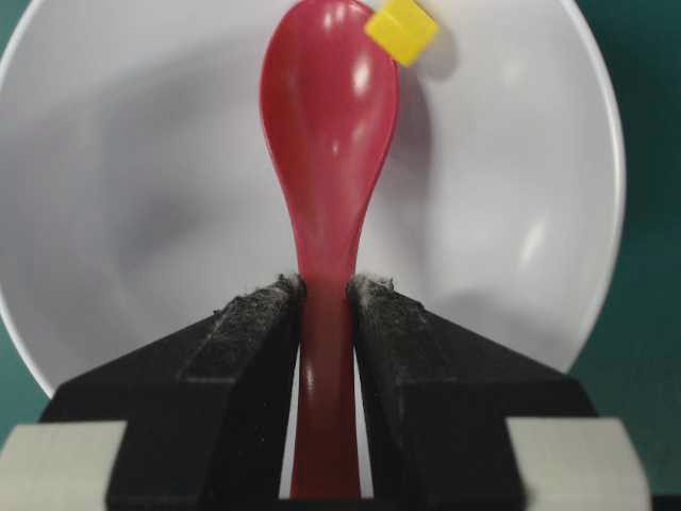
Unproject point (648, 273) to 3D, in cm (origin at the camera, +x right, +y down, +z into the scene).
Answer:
(9.7, 0.2, 21.4)

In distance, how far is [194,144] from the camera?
209 mm

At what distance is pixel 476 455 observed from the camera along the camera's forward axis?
76mm

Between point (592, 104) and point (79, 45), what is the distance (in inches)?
5.11

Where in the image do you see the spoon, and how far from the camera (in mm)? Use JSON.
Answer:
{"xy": [330, 138], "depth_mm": 181}

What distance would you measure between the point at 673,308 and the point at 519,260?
0.225 feet

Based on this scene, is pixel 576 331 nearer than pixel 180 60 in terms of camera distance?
Yes

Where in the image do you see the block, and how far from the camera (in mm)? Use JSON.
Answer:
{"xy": [402, 29], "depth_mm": 178}

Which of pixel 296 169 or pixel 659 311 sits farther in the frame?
pixel 659 311

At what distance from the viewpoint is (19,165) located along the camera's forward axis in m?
0.176

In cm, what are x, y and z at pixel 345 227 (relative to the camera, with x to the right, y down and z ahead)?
(0.2, -1.0, 17.4)

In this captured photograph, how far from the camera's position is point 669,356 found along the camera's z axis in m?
0.213

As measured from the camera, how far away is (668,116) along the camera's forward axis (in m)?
0.216

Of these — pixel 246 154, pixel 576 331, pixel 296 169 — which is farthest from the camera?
pixel 246 154

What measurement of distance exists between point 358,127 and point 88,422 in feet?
0.392

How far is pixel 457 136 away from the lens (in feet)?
0.638

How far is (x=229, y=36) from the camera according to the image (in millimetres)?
198

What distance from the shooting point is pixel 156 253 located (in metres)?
0.202

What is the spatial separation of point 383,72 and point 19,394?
0.166 metres
